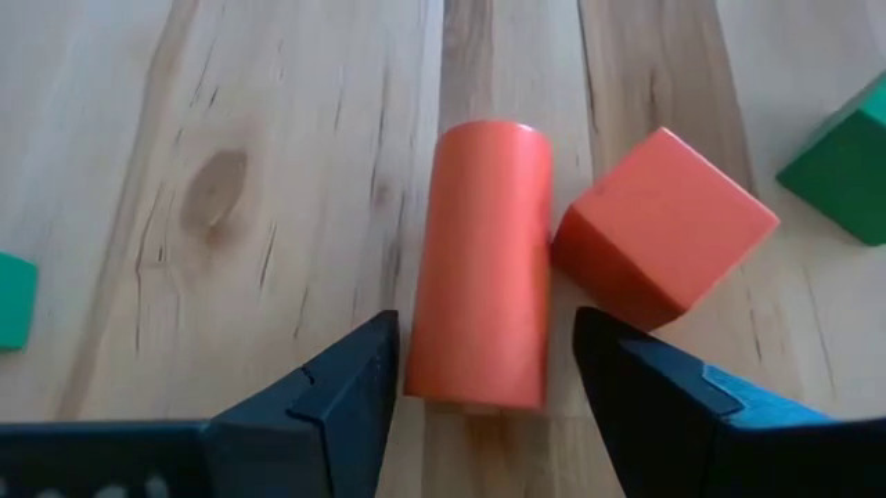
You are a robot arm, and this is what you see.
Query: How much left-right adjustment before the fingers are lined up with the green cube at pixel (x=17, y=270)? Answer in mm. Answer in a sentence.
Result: With respect to the gripper tips, the lateral displacement of the green cube at pixel (x=17, y=270) is 127 millimeters to the left.
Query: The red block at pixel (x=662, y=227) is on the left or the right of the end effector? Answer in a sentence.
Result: Relative to the end effector, the red block at pixel (x=662, y=227) falls on the right.
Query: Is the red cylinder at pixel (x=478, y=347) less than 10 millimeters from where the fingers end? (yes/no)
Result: No
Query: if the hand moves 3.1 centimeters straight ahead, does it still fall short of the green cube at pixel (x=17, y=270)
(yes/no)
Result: No
